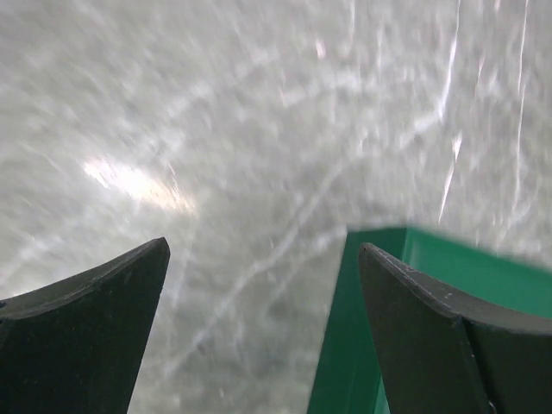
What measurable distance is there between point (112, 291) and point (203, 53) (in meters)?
0.247

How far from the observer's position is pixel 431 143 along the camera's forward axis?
0.350 meters

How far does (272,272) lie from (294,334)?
5.6cm

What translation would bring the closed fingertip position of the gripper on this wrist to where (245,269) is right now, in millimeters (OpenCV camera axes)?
(-19, 33, 132)

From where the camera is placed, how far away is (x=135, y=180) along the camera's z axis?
0.264 meters

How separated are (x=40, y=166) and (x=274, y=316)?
21.4cm

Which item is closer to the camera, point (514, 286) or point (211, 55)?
point (514, 286)

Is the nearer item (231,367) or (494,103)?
(231,367)

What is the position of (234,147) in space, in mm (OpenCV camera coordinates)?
(-35, -53, 289)

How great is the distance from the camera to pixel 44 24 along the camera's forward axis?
25.6cm

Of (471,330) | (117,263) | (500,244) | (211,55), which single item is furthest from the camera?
(500,244)

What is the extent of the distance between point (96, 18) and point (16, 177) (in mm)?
139

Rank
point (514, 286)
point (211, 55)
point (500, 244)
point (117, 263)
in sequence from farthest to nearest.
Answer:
point (500, 244) → point (211, 55) → point (514, 286) → point (117, 263)

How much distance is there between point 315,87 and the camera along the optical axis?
12.49 inches

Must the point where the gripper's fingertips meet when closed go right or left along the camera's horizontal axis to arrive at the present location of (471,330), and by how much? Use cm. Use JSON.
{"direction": "right", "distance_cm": 4.3}

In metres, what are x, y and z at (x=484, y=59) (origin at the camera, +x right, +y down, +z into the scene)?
(0.241, -0.172, 0.384)

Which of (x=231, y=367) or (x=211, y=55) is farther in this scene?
(x=211, y=55)

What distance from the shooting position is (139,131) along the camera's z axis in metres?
0.268

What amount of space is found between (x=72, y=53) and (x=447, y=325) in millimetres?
307

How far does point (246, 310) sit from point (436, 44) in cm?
34.3

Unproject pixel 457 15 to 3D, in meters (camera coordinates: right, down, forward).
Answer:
(0.207, -0.220, 0.379)

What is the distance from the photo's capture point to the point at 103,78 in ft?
0.866

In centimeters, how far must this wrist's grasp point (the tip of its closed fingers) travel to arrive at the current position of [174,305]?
14.7

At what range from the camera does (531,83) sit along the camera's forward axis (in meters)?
0.402

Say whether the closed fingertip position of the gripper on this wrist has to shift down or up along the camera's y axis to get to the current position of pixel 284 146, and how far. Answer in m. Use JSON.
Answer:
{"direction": "up", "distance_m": 0.074}

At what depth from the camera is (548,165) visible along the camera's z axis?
1.301ft

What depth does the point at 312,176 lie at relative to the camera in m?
0.307
